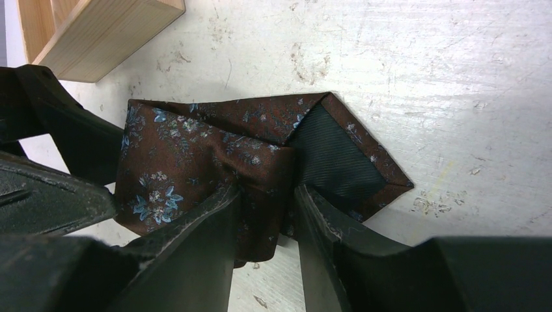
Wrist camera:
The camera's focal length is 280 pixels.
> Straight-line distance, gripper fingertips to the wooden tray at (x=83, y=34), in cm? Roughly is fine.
18cm.
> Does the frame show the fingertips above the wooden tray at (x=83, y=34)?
No.
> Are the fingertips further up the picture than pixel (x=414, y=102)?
No.
